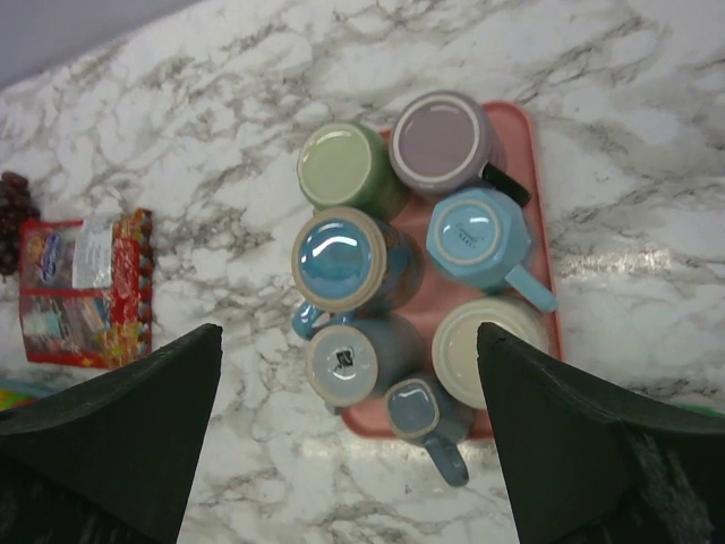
- Which way do you shift the gripper sideways to widen the gap between it and the green mug at (343, 164)?
(A) left (B) right
- B
- Where the green mug at (343, 164) currently is, that's where the pink tray at (438, 295) should go; what's the move in the camera's left/right, up/down and forward/back directions?
(A) left by 9.0 cm, up by 11.4 cm and back by 5.2 cm (B) left by 9.0 cm, down by 11.4 cm and back by 5.2 cm (C) right by 9.0 cm, up by 11.4 cm and back by 5.2 cm (D) right by 9.0 cm, down by 11.4 cm and back by 5.2 cm
- A
